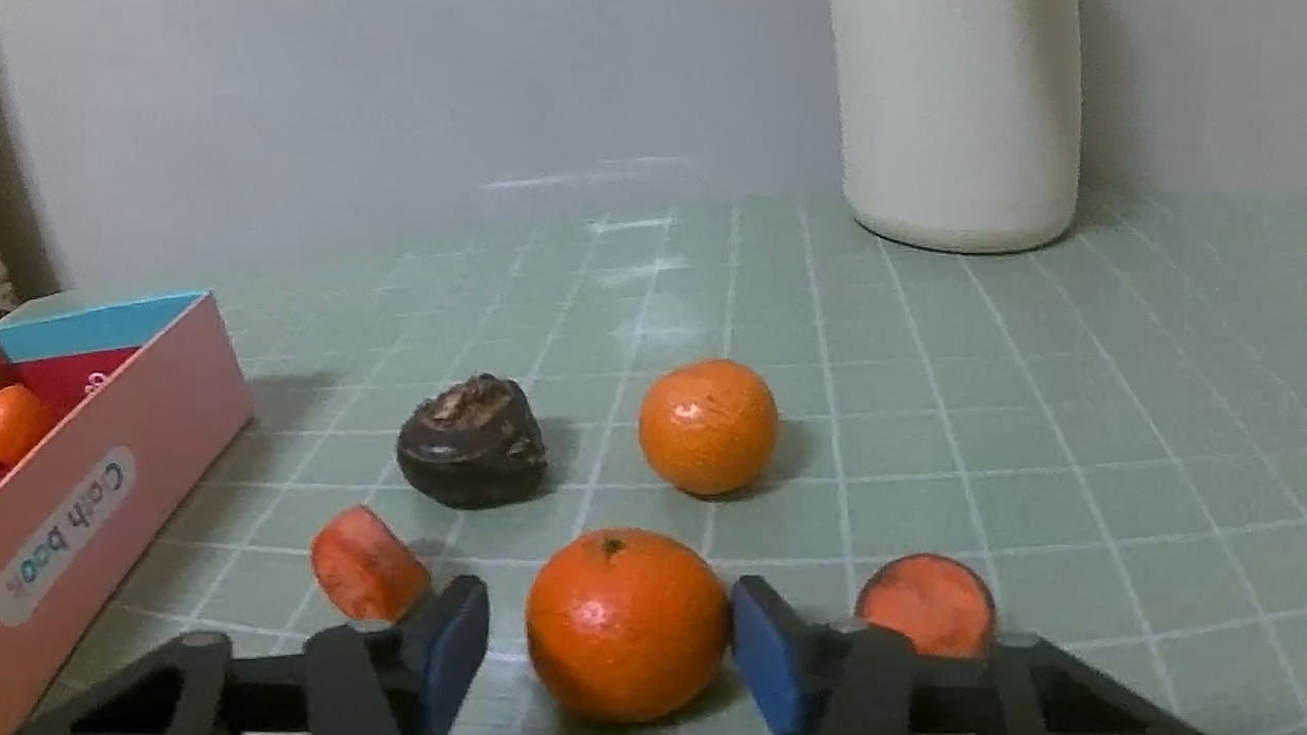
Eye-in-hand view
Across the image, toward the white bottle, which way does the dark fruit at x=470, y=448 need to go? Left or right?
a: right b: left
a
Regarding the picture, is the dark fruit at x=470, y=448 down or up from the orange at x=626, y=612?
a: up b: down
a
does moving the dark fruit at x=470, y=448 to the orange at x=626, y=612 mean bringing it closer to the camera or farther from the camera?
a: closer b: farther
a
